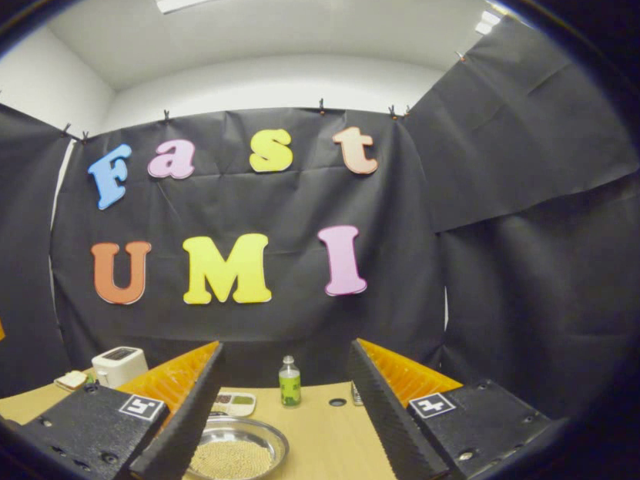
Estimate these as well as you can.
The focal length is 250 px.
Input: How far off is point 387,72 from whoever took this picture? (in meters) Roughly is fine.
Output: Roughly 1.97 m.
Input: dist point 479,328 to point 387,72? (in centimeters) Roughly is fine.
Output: I'd say 265 cm.
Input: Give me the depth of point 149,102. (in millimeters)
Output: Roughly 1397 mm from the viewpoint.
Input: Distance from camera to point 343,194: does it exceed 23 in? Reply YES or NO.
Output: YES
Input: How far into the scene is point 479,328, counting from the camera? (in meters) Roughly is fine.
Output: Estimated at 0.74 m.
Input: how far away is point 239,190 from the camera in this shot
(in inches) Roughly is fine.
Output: The depth is 41 in.
